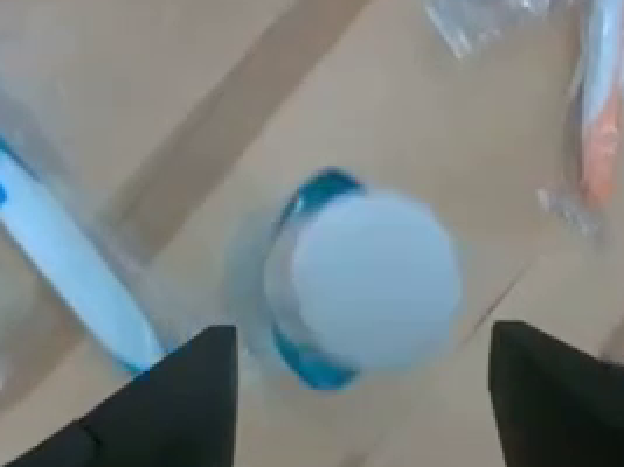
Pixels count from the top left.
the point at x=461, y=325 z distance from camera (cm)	19.3
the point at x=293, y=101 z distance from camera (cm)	18.6
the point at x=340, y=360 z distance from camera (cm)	9.6
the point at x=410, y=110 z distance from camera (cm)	19.3
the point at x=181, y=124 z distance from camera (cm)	18.0
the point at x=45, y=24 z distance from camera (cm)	17.4
